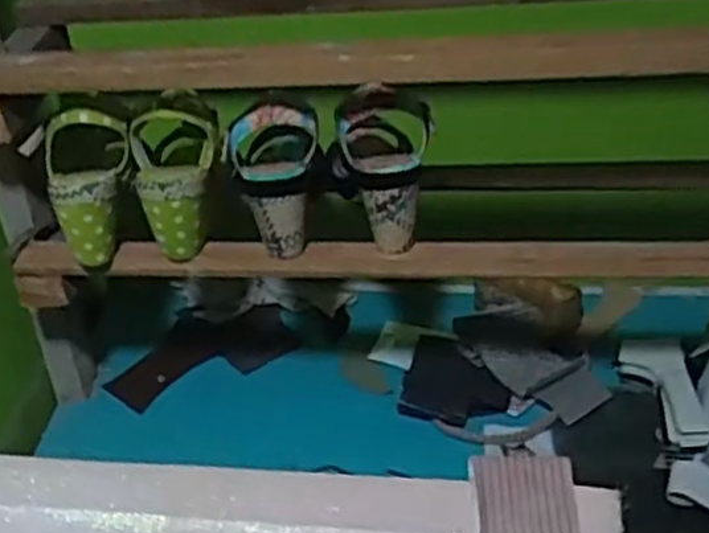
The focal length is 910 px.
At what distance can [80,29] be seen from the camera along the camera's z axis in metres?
0.934

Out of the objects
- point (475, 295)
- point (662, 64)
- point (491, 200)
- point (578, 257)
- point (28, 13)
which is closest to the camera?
point (662, 64)

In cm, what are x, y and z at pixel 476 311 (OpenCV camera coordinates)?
(15.0, 5.5, 112.8)

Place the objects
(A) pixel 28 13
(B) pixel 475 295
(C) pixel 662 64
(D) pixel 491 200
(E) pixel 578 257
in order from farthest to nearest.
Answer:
(B) pixel 475 295
(D) pixel 491 200
(A) pixel 28 13
(E) pixel 578 257
(C) pixel 662 64

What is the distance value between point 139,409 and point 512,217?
0.488m

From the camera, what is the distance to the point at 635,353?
3.436 ft

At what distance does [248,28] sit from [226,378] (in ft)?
1.358

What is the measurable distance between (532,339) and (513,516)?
15.84 inches

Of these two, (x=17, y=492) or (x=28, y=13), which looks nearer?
(x=17, y=492)

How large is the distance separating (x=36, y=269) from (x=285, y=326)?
0.391 metres

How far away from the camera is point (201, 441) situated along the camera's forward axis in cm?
101.9

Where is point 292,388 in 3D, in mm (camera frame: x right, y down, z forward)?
(-73, 144, 1067)

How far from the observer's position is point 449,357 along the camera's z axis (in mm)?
1057

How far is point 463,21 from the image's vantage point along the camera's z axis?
897 millimetres

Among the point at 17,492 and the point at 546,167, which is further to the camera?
the point at 546,167

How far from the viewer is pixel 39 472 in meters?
0.762

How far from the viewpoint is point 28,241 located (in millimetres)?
896

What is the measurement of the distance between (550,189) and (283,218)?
0.329 meters

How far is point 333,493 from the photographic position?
744mm

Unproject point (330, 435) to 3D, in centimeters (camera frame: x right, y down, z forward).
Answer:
(-2.8, 19.2, 102.9)

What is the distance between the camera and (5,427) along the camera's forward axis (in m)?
0.987

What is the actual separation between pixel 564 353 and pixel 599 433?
117mm

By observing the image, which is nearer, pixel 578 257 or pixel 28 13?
pixel 578 257
